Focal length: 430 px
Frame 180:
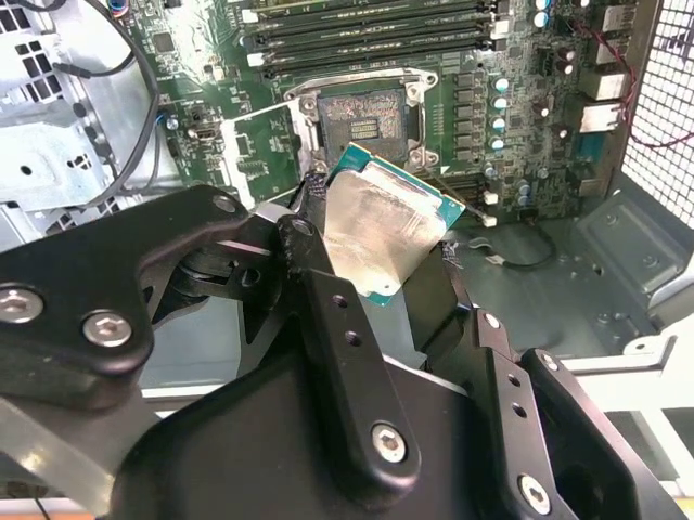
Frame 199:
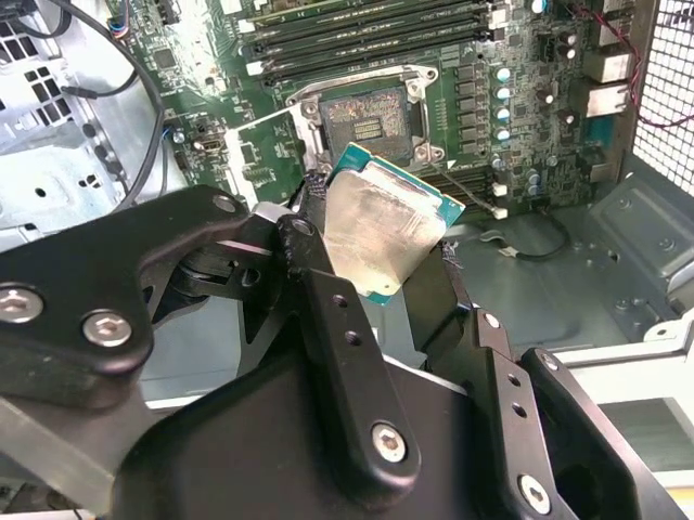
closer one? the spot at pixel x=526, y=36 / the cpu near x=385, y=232 the cpu near x=385, y=232
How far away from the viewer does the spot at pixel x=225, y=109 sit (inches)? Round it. ~12 inches
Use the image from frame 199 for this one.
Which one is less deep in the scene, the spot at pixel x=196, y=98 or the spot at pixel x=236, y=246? the spot at pixel x=236, y=246
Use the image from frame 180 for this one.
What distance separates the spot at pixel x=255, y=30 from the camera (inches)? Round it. ~10 inches
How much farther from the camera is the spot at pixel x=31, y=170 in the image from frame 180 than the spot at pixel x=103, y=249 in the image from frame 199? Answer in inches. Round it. 6 inches
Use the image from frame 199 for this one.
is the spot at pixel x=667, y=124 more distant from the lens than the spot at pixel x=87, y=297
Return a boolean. true
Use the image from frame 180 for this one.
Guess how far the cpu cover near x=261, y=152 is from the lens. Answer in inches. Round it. ~12 inches
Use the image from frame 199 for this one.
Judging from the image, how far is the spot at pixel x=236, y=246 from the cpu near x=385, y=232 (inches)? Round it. ~2 inches
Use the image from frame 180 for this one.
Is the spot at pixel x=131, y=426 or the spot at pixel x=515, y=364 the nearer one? the spot at pixel x=131, y=426
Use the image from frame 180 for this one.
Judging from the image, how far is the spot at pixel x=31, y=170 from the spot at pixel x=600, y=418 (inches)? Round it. ~11 inches
